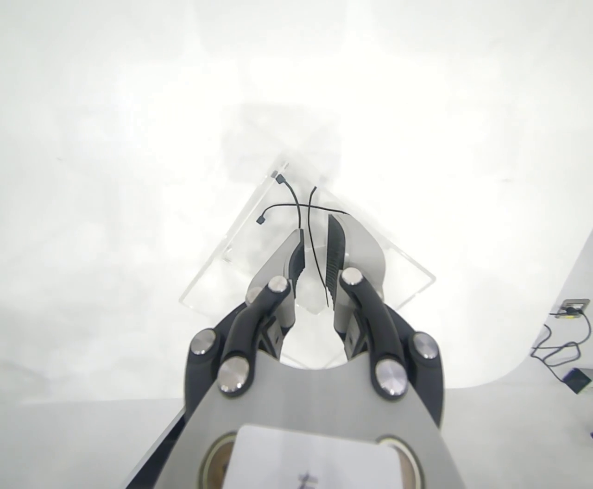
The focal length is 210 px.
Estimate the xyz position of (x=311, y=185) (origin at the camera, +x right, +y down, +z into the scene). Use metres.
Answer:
(-0.002, -0.026, 0.126)

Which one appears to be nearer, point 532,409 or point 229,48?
point 229,48

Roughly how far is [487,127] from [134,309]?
0.271 metres

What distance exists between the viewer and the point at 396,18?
0.095 m

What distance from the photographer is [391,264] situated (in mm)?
147

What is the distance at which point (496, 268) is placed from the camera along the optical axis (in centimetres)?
14.9

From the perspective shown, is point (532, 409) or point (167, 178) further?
point (532, 409)

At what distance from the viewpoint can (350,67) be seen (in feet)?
0.335

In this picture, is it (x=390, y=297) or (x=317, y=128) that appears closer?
(x=317, y=128)

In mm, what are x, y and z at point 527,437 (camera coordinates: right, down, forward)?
(1563, 1532, 1491)

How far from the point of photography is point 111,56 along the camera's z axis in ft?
0.330

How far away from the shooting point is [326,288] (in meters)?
0.156

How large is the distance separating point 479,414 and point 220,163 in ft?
6.941

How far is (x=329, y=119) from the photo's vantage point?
111 millimetres

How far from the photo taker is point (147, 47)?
0.099 m

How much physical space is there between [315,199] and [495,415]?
2140 millimetres

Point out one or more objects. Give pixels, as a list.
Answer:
- clear acrylic tray [398, 273]
- small black box [577, 379]

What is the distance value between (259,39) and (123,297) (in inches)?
7.78
